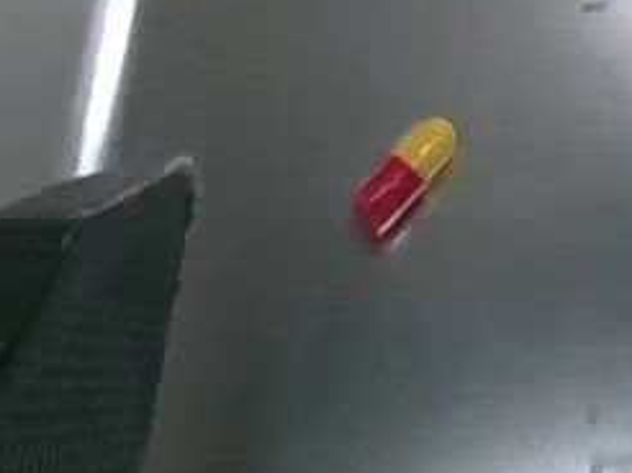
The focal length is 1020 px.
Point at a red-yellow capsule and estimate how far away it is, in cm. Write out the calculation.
Position in the image: (404, 178)
Opposite edges: (364, 223), (450, 124)
Span in pixels = √((450 − 364)² + (223 − 124)²) = 131 px
Actual span ≈ 2.0 cm
Depth = focal length × actual span ÷ span in pixels = 1020 × 2.0 ÷ 131 = 15.6 cm
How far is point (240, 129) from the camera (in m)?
0.166
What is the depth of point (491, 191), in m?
0.157
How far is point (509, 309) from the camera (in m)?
0.146
